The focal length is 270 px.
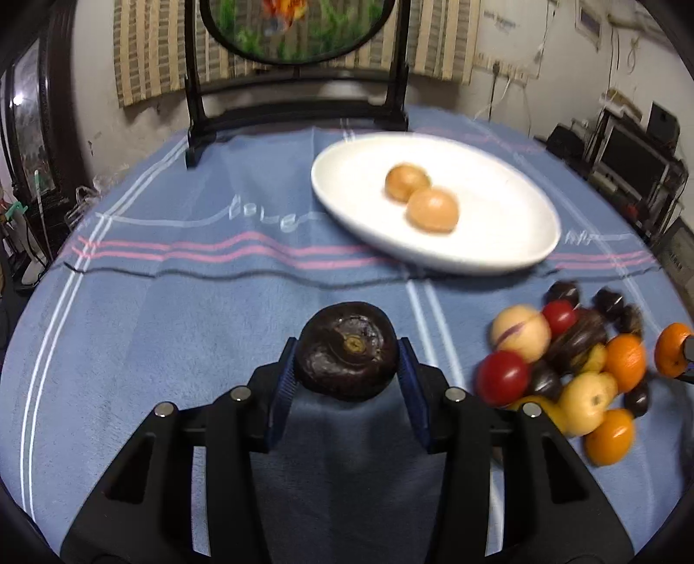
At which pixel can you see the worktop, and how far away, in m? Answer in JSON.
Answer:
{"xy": [182, 330], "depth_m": 0.142}

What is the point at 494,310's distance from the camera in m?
0.171

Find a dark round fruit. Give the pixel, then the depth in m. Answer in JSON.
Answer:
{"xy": [347, 352], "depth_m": 0.106}

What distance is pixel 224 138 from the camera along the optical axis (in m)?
0.390

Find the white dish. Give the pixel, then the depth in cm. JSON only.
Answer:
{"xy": [512, 243], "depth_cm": 21.6}

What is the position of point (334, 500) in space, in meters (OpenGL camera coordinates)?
(-0.006, -0.101, -0.088)

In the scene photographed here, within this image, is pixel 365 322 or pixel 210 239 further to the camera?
pixel 210 239

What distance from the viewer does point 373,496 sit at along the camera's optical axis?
0.295 feet

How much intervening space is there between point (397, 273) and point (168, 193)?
270 millimetres

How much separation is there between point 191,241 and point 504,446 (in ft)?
0.793

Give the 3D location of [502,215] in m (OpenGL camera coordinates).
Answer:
(0.167, 0.064, -0.247)

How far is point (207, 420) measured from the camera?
0.204 feet

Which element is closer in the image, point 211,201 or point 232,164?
point 211,201

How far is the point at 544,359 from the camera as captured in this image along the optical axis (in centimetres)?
12.2

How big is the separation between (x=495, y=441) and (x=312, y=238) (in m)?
0.184

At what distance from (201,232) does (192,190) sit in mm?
96

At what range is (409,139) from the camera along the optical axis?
0.320 metres

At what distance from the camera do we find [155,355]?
12.8 cm

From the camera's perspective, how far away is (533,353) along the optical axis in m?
0.126

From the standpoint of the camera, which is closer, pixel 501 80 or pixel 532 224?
pixel 532 224
